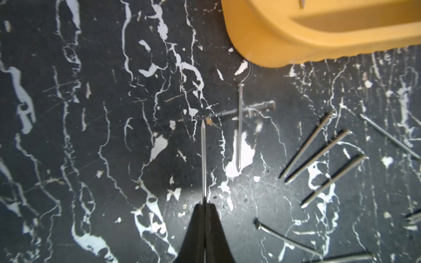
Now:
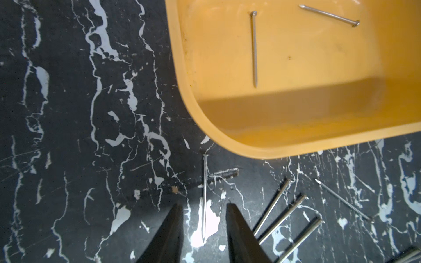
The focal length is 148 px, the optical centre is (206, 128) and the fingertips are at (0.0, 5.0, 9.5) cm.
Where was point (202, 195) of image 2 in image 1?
[237, 127]
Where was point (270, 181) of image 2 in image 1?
[309, 115]
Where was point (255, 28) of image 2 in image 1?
out of view
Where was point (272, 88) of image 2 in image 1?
[320, 9]
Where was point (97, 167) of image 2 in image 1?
[133, 97]
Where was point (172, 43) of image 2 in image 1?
out of view
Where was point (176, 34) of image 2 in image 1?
out of view
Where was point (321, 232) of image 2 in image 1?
[362, 170]
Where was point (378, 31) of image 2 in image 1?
out of view
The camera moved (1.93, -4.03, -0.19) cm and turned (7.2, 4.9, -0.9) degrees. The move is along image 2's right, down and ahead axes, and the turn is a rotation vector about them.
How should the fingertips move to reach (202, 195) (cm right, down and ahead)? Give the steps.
In image 1: (237, 127)
Lens distortion: small, but non-square pixels can throw off triangulation
Depth ≈ 13.3 cm
Right of the camera ≈ -0.3 cm
Down from the camera ≈ 5.6 cm
From the fingertips = (right, down, depth) - fingertips = (-0.3, 5.6, 13.3) - (0.0, 5.0, 9.5) = (-0.3, 0.6, 3.8) cm
Between the fingers? no
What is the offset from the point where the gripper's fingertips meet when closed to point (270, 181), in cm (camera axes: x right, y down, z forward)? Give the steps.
In image 1: (309, 115)
Lens distortion: small, but non-square pixels can throw off triangulation
Depth ≈ 14.4 cm
Right of the camera ≈ 6.4 cm
Down from the camera ≈ 4.9 cm
From the fingertips = (right, down, depth) - fingertips = (6.4, 4.9, 14.4) - (0.0, 5.0, 9.5) = (6.4, -0.1, 4.9) cm
Between the fingers? no
